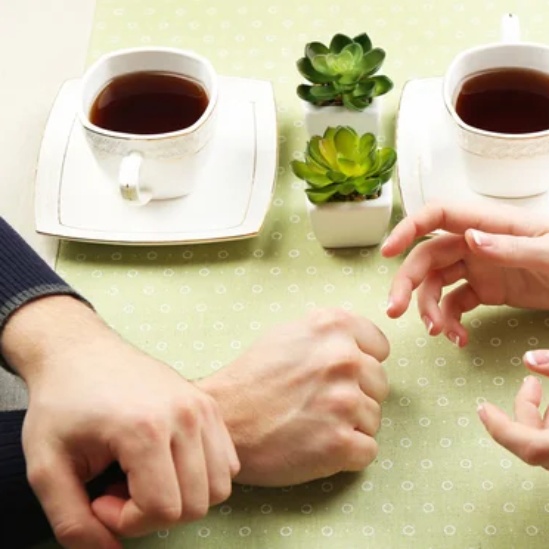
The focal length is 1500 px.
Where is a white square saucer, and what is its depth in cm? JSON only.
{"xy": [161, 219], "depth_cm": 99.7}
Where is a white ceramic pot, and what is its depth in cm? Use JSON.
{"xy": [351, 220], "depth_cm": 96.9}
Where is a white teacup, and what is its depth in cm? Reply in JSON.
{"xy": [505, 148], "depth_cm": 94.8}
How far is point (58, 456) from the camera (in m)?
0.84
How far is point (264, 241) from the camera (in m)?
1.01
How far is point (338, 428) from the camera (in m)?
0.89
